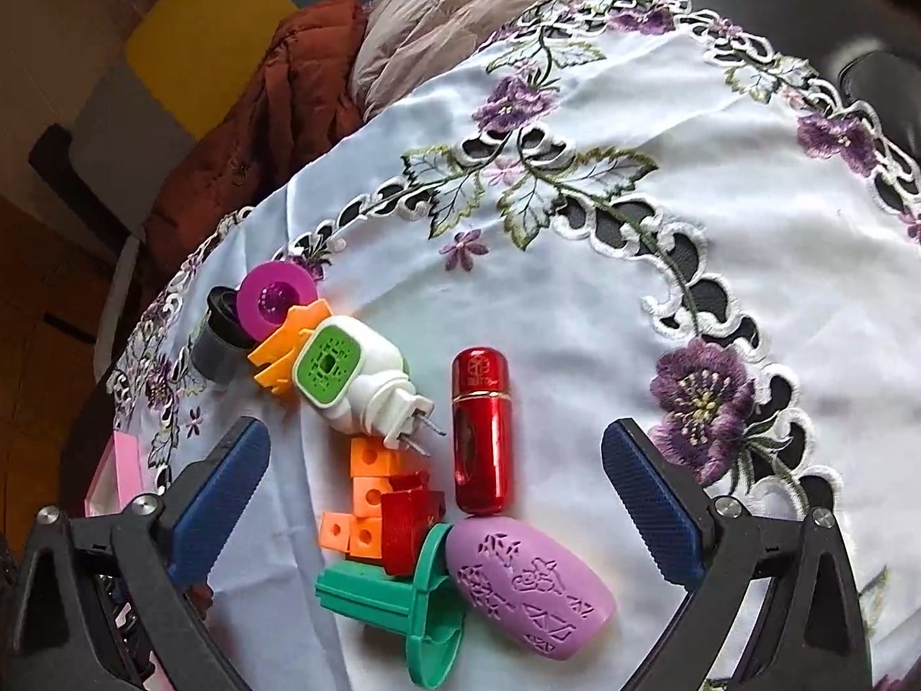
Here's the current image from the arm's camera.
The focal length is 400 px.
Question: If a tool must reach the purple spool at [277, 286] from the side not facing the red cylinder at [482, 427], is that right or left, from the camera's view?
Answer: left

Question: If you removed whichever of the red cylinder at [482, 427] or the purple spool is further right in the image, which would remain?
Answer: the purple spool

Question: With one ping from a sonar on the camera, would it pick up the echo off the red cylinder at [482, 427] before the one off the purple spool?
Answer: yes

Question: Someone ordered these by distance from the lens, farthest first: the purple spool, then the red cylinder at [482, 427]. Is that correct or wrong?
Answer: correct

